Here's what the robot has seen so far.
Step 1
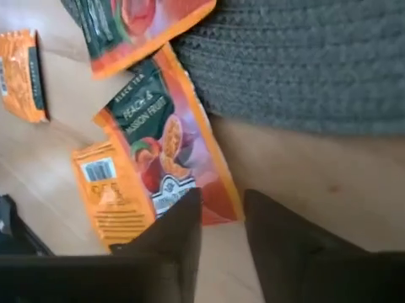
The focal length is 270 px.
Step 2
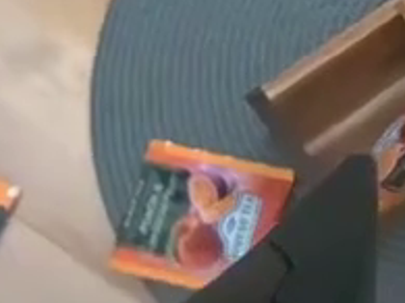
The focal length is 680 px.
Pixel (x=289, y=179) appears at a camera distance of 33.9 cm.
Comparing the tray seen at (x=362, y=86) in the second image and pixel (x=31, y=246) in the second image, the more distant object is pixel (x=31, y=246) in the second image.
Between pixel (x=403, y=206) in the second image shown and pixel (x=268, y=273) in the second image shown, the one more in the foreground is pixel (x=268, y=273) in the second image shown.
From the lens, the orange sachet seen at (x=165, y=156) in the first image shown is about 12.6 cm away.
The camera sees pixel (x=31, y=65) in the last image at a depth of 40.5 cm.
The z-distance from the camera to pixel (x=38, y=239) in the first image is 27.8 cm.
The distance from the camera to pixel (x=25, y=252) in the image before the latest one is 30.6 cm.
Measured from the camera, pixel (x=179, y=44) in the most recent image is 38.2 cm away.
